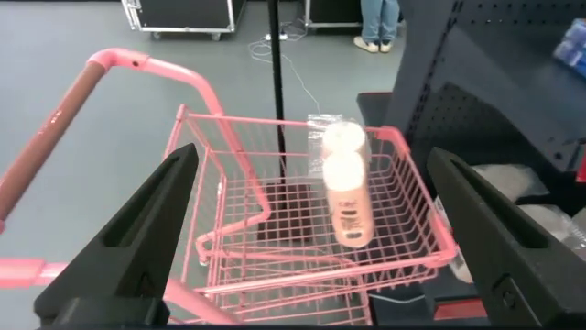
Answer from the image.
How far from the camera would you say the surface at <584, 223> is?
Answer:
0.653 m.
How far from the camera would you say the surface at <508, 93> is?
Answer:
0.385 m.
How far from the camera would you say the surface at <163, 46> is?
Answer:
2.329 m.
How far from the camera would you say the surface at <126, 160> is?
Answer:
1.604 m.
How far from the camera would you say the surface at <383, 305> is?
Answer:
0.941 m.
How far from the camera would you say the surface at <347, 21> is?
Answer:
2.451 m.
